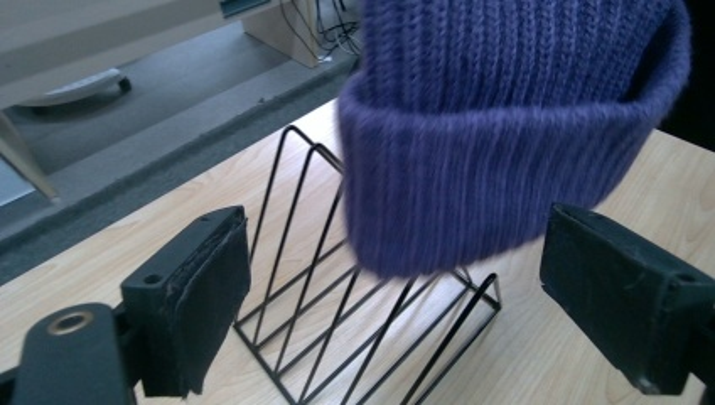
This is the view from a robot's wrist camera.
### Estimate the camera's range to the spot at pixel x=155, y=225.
16.1 in

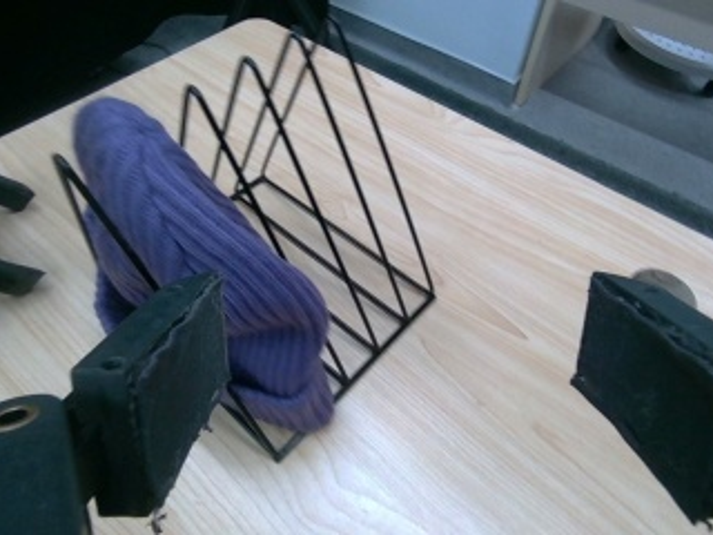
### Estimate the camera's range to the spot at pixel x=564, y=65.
63.2 in

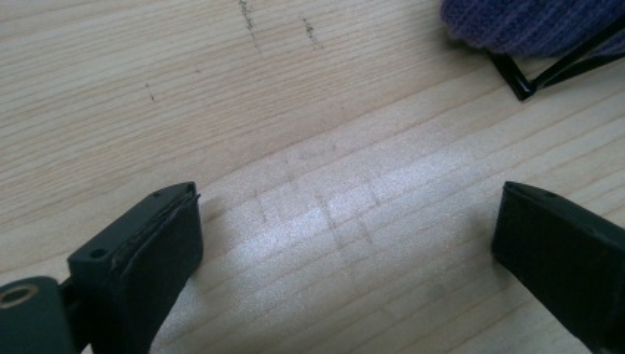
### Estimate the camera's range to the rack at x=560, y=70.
4.0 in

